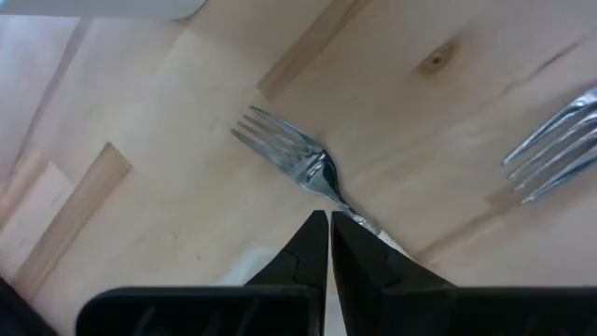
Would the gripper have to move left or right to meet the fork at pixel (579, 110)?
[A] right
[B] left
[A] right
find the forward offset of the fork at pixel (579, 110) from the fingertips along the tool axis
0.7 inches
